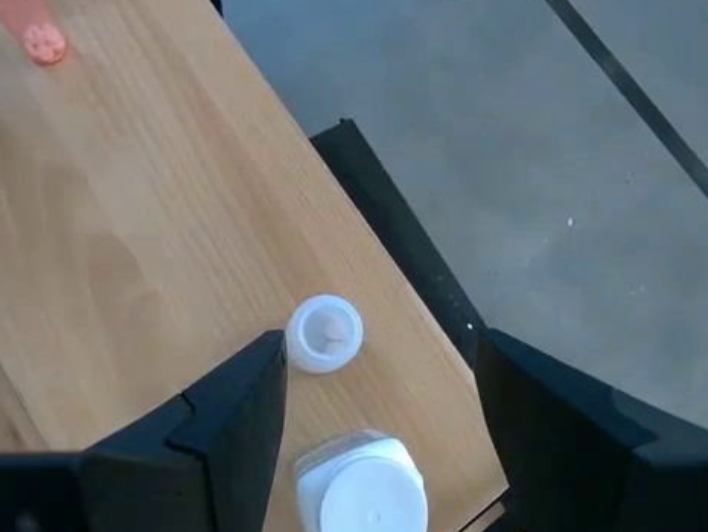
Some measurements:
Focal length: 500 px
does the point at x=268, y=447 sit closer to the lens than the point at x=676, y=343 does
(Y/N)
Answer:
Y
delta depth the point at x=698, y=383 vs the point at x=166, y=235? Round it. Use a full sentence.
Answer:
The range offset of the point at x=698, y=383 beyond the point at x=166, y=235 is 45 inches.
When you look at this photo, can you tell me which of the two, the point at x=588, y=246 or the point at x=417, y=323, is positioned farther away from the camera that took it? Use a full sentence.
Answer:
Of the point at x=588, y=246 and the point at x=417, y=323, the more distant from the viewpoint is the point at x=588, y=246.
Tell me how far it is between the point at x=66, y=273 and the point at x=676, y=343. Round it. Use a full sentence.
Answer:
The distance of the point at x=66, y=273 from the point at x=676, y=343 is about 63 inches.
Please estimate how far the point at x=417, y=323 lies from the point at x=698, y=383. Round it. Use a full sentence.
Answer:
Taking depth into account, the point at x=417, y=323 and the point at x=698, y=383 are 59 inches apart.
